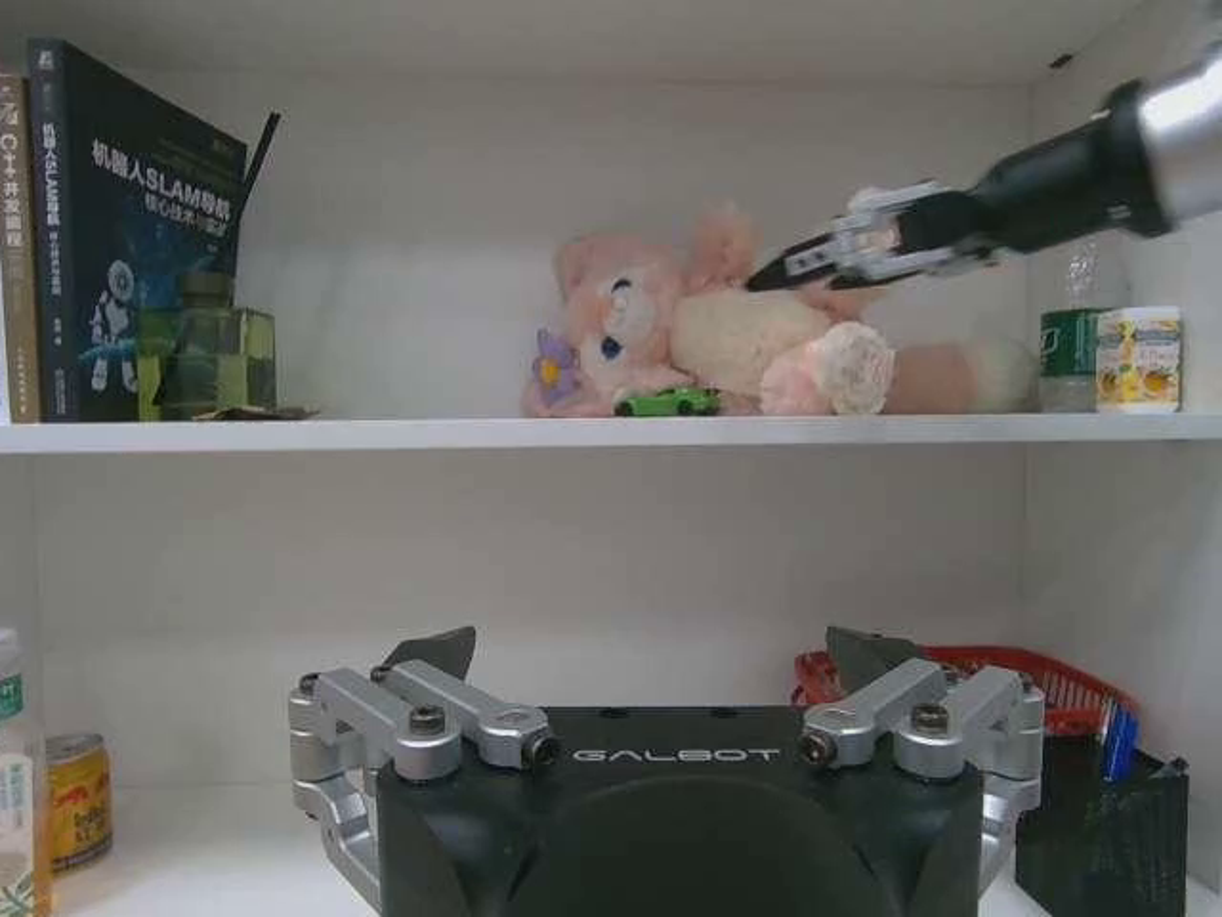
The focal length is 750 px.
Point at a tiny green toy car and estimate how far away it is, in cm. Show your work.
Pixel: (669, 402)
Edge pixels: (617, 405), (718, 401)
Size in pixels = sqrt((718 - 617)**2 + (405 - 401)**2) = 101 px
Physical size ~ 7.8 cm
Distance from the camera = focal length * physical size / size in pixels = 750 * 7.8 / 101 = 57.9 cm
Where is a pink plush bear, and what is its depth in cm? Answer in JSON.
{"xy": [707, 335], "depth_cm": 61.0}
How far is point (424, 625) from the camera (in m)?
0.726
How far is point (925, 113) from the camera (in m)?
0.724
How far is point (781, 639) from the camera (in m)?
0.747
